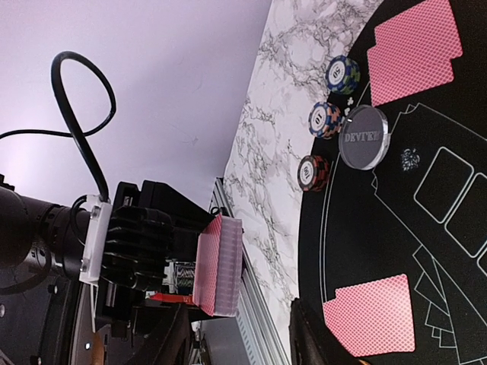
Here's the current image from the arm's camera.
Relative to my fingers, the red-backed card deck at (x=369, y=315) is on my right.
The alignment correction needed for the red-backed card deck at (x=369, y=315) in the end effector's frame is 114 millimetres right and 100 millimetres down.
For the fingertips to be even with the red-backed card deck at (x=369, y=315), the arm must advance 54 millimetres.
